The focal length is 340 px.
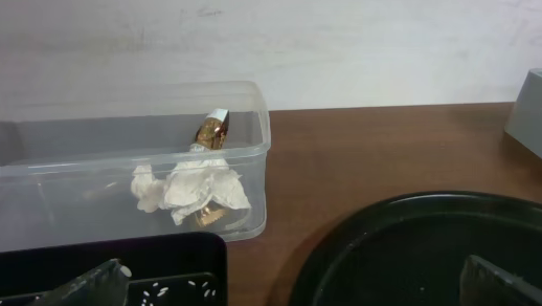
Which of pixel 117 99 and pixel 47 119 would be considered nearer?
pixel 47 119

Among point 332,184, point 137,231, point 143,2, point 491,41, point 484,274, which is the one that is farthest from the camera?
point 491,41

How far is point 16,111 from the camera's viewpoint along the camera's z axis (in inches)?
17.76

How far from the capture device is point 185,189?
1.027ft

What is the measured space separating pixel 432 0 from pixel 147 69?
49.3 centimetres

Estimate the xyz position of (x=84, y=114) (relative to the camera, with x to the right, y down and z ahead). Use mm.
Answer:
(-241, -49, 459)

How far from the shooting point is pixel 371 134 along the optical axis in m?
0.538

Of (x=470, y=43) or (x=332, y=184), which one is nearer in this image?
(x=332, y=184)

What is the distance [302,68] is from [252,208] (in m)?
0.336

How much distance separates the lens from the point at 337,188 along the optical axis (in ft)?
1.366

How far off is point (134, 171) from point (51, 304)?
0.232 metres

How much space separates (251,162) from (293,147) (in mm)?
211

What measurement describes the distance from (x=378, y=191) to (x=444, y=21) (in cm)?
36.1

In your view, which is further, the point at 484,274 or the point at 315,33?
the point at 315,33

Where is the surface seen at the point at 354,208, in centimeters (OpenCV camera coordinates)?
(9.6, 6.3, 38.3)

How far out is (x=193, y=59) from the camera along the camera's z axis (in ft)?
1.899

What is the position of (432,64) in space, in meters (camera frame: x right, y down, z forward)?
(0.298, -0.163, 0.604)

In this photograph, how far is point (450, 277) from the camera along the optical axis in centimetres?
29.0

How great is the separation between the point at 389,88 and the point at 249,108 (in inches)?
12.05

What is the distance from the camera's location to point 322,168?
1.503ft

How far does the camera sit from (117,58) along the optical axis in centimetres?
57.0

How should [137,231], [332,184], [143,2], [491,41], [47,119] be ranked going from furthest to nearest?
1. [491,41]
2. [143,2]
3. [47,119]
4. [332,184]
5. [137,231]

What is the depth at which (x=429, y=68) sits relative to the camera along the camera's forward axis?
606 mm
